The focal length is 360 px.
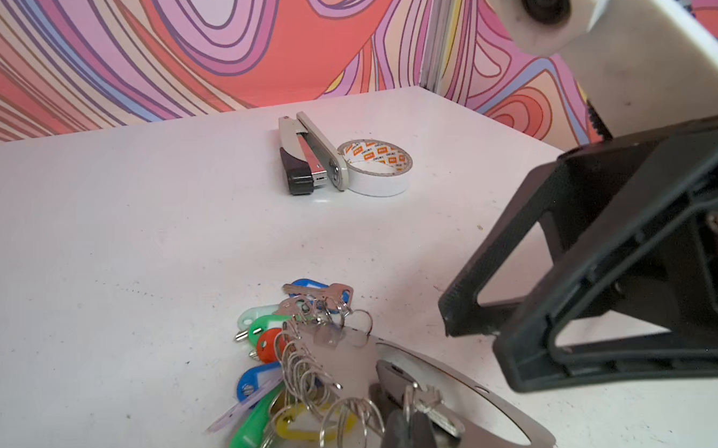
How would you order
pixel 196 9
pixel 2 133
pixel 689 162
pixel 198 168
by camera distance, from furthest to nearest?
pixel 196 9
pixel 2 133
pixel 198 168
pixel 689 162

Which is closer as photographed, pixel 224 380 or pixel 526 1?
pixel 526 1

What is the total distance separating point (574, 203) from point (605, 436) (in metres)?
0.162

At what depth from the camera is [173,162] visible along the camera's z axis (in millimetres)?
425

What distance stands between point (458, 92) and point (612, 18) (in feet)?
2.424

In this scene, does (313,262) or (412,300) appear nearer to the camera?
(412,300)

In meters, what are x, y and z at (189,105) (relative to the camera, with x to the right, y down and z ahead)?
(-0.235, -0.157, 0.554)

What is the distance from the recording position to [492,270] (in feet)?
0.436

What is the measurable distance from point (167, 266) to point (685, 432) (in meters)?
0.384

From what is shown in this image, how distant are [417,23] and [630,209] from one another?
2.495 ft

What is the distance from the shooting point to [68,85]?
1.535 ft

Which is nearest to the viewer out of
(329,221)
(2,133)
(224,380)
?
(224,380)

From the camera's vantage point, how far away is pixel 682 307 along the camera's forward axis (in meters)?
0.097

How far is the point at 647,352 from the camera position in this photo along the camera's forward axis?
8.9cm

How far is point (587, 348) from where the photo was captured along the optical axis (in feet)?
0.304

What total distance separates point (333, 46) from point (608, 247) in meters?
0.646

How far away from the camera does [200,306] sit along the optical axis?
27.0 centimetres

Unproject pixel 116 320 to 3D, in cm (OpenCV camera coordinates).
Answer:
(-15.5, 5.9, 25.8)

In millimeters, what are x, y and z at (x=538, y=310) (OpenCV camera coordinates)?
(48, 21, 90)

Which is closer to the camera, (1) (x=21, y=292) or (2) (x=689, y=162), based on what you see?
(2) (x=689, y=162)

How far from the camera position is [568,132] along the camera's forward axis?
625 millimetres

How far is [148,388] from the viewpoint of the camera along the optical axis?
22.2 cm

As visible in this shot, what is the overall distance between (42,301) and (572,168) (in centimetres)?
32.7
